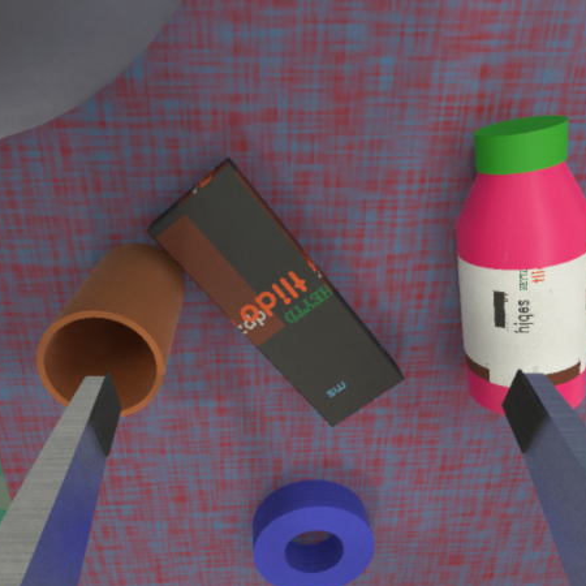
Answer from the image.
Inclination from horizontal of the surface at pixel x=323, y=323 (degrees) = 0
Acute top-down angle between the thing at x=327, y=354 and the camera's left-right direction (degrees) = 52
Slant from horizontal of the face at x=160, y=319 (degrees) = 90
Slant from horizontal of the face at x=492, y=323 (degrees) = 52
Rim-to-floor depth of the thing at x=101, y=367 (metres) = 0.067
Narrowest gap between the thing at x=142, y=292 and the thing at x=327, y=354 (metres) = 0.005
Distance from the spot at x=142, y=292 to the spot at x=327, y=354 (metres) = 0.089
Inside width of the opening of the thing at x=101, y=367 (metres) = 0.035
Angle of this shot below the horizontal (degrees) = 67
